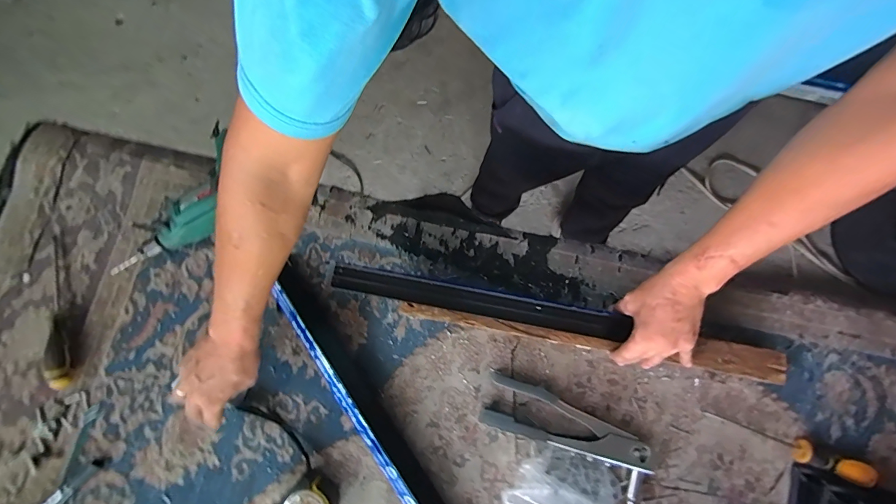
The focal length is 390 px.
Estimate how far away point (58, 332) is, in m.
0.558
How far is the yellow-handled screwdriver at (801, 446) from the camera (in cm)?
56.2
